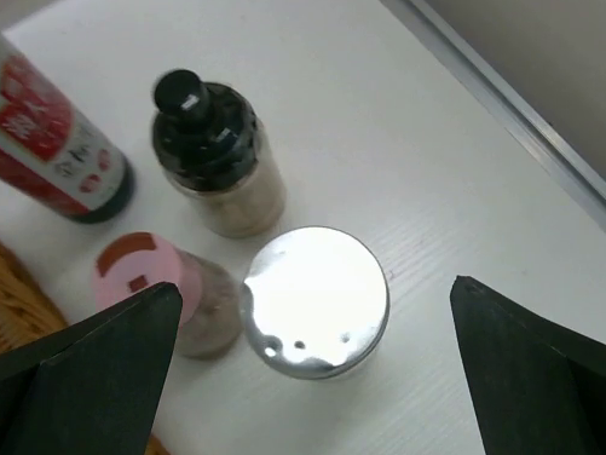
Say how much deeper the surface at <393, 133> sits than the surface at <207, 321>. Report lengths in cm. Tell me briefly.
Something like 10.1 cm.
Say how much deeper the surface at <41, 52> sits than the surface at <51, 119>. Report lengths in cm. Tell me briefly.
Something like 18.0 cm.
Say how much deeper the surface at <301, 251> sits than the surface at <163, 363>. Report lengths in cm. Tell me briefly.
Something like 5.1 cm.
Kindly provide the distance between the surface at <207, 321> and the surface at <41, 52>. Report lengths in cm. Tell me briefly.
33.2 cm or so.
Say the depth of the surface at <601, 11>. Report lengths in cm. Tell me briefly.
Depth: 30.8 cm.
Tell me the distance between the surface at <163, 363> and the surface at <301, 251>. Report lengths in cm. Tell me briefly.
They're about 7.0 cm apart.
